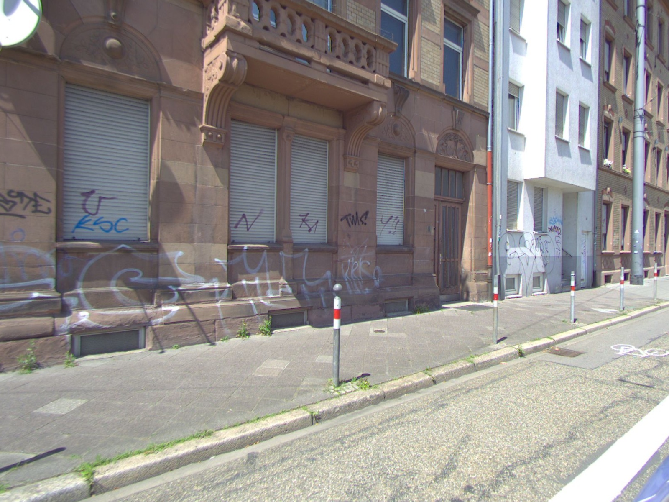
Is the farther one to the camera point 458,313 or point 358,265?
point 458,313

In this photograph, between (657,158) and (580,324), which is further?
(657,158)

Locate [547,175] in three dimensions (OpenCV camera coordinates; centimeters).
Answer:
(621, -211, 1180)

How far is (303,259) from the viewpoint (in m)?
7.36

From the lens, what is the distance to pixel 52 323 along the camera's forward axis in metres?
4.98

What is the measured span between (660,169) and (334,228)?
22.3 metres

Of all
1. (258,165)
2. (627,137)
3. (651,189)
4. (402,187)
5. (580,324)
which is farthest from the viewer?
(651,189)

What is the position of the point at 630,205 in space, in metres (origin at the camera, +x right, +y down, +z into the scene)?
(13.39, -1.99, 18.23)

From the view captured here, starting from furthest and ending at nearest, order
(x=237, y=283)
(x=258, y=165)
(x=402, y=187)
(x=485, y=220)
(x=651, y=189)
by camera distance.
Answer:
(x=651, y=189), (x=485, y=220), (x=402, y=187), (x=258, y=165), (x=237, y=283)

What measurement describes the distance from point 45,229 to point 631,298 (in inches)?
554

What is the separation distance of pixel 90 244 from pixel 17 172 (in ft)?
3.51

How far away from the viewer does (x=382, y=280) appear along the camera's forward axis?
8.54m

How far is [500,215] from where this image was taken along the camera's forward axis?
11.1m

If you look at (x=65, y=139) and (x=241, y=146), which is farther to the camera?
(x=241, y=146)

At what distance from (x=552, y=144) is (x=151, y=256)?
11.2 meters

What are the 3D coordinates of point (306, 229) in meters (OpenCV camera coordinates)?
(-0.51, -0.37, 7.65)

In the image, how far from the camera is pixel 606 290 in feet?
46.2

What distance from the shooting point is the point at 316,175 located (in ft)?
25.5

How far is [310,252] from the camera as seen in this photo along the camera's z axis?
7.43 meters

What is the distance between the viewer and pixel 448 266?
1051 cm

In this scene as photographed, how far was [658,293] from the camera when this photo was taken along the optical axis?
13.2 meters

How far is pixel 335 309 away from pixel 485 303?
4.68 metres

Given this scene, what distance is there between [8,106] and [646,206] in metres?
20.1
